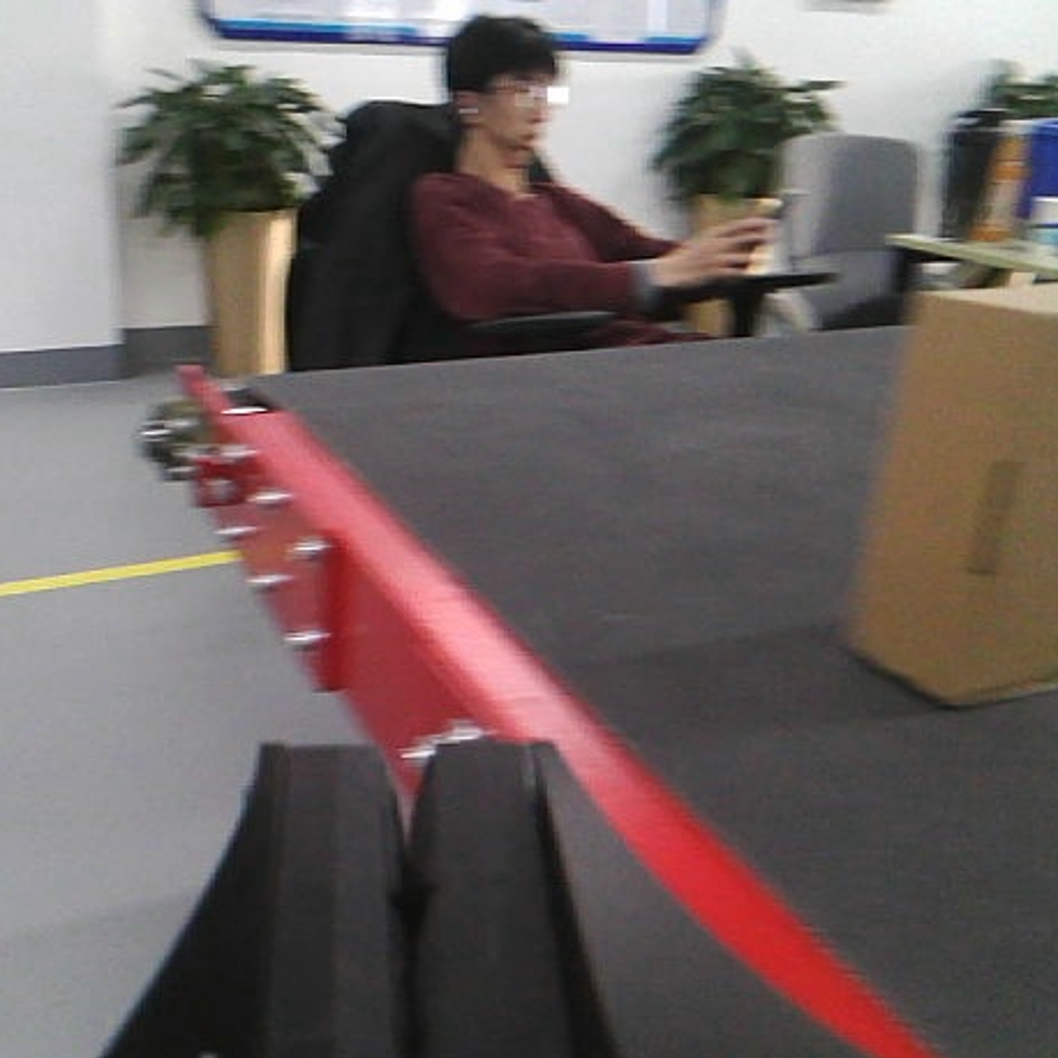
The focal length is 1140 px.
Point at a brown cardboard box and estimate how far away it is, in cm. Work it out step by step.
Pixel: (1017, 486)
Edge pixels: (995, 289), (995, 698)
Span in the image = 698 - 289 = 409 px
True span: about 17.5 cm
Distance = focal length * true span / span in the image = 1140 * 17.5 / 409 = 48.8 cm
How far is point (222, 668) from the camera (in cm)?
197.6
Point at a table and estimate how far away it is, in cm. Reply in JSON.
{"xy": [428, 659], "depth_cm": 56.6}
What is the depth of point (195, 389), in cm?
92.7
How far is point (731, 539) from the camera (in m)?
0.67
